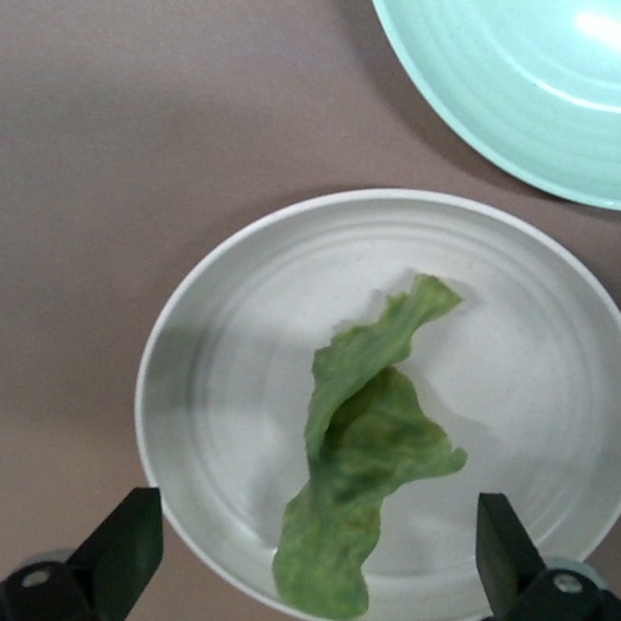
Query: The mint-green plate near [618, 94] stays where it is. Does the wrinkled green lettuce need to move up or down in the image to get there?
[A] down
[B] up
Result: [B]
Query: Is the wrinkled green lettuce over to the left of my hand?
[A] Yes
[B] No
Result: [B]
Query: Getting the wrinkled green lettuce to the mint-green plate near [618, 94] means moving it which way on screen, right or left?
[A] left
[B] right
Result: [B]
